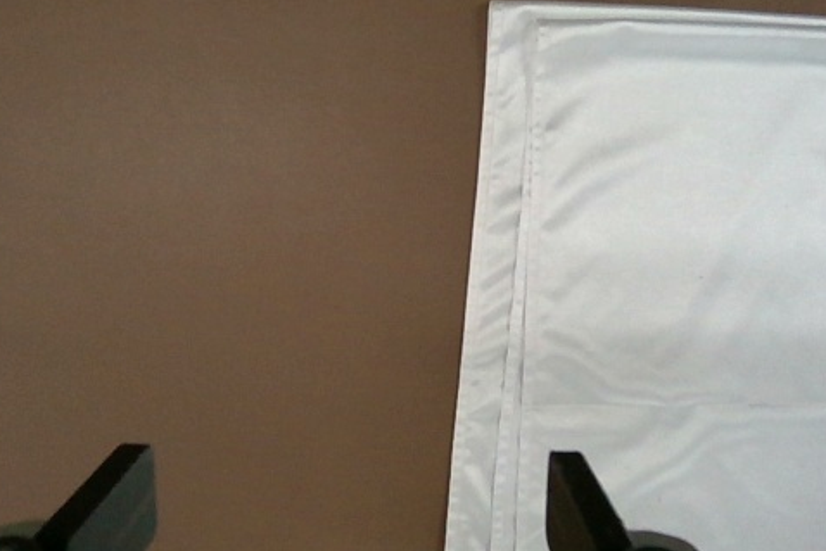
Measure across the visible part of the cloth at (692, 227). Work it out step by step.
Actual span ≈ 49.7 cm
Edge pixels: (692, 12), (692, 544)
Span in pixels = 544 - 12 = 532 px
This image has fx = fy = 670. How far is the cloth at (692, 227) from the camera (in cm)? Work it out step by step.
Distance = focal length * actual span / span in pixels = 670 * 49.7 / 532 = 62.6 cm
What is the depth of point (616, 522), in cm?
12.0
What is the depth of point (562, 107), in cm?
61.4
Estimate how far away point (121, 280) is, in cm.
63.2
